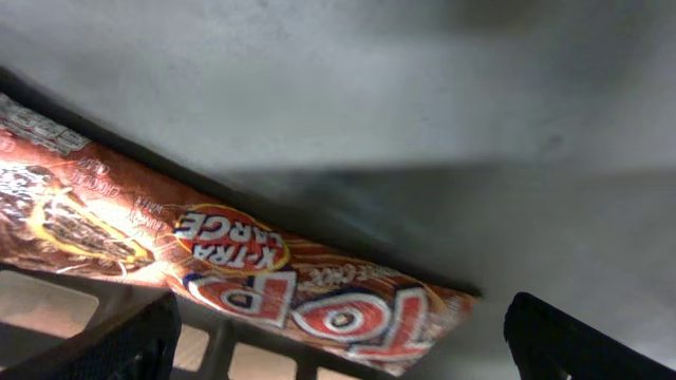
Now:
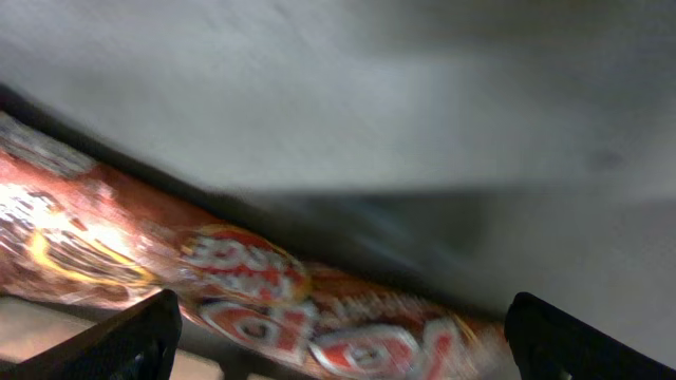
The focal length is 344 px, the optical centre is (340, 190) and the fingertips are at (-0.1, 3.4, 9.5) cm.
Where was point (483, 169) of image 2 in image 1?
[452, 147]
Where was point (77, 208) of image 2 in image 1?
[73, 183]
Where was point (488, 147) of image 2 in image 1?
[457, 127]
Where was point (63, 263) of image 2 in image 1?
[60, 236]
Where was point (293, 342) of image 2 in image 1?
[275, 310]
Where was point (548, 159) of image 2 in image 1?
[510, 139]
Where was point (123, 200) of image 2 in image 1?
[117, 177]
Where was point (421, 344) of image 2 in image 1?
[393, 308]
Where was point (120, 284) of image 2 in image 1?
[114, 259]
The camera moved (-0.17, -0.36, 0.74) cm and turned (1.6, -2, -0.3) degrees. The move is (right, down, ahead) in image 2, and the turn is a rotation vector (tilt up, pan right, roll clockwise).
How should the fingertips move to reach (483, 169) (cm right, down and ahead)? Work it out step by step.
Match in image 1: (452, 147)
Lens distortion: small
Corrected for the turn = (452, 147) rotated by (-1.6, 2, 0.3) degrees = (465, 157)
Shift in x = 465 - 483 = -18 px
Pixels from centre = 465 - 340 = 125 px
Depth = (focal length * move right - pixels from centre * move ahead) / shift = (344 * (-0.17) - 125 * 0.74) / (-18) = (-58.48 - 92.5) / (-18) = -150.98 / (-18) = 8.4 cm
Right of the camera = (x - centre x) * depth / focal length = (483 - 340) * 8.4 / 344 = 3.5 cm
Down from the camera = (y - centre y) * depth / focal length = (169 - 190) * 8.4 / 344 = -0.5 cm
From the fingertips = (right, down, depth) - fingertips = (3.5, -0.5, 8.4) - (-0.1, 3.4, 9.5) = (3.6, -3.9, -1.1) cm
Would closing now pinch that exact spot? no
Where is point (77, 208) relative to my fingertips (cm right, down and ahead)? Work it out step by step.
Match in image 1: (73, 183)
Lens distortion: small
Corrected for the turn = (73, 183) rotated by (-1.6, 2, 0.3) degrees = (92, 191)
Shift in y = 191 - 208 = -17 px
Pixels from centre = 191 - 190 = 1 px
Depth = (focal length * move down - pixels from centre * move ahead) / shift = (344 * (-0.36) - 1 * 0.74) / (-17) = (-123.84 - 0.74) / (-17) = -124.58 / (-17) = 7.3 cm
Right of the camera = (x - centre x) * depth / focal length = (77 - 340) * 7.3 / 344 = -5.6 cm
Down from the camera = (y - centre y) * depth / focal length = (208 - 190) * 7.3 / 344 = 0.4 cm
From the fingertips = (right, down, depth) - fingertips = (-5.6, 0.4, 7.3) - (-0.1, 3.4, 9.5) = (-5.5, -3.0, -2.2) cm
Would closing now pinch that exact spot? no
